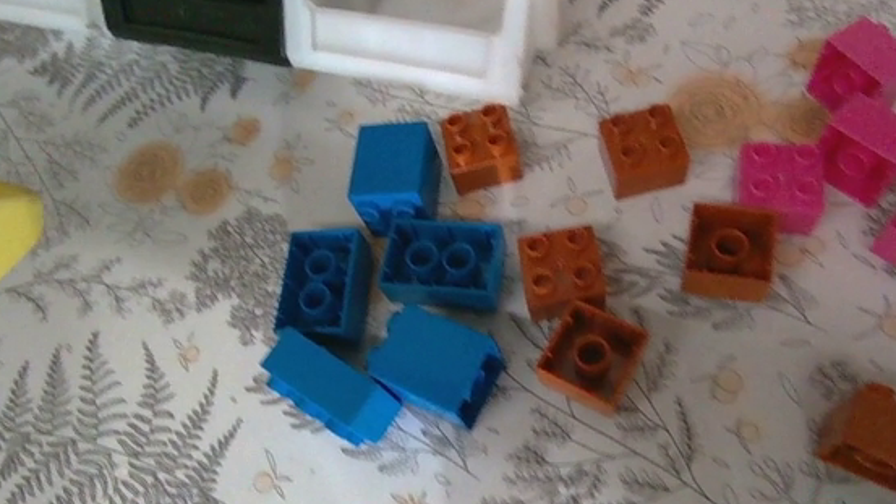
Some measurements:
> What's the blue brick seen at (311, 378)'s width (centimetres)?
Approx. 2.4 centimetres
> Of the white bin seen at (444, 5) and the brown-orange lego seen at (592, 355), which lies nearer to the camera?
The brown-orange lego
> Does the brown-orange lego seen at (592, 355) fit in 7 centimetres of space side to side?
Yes
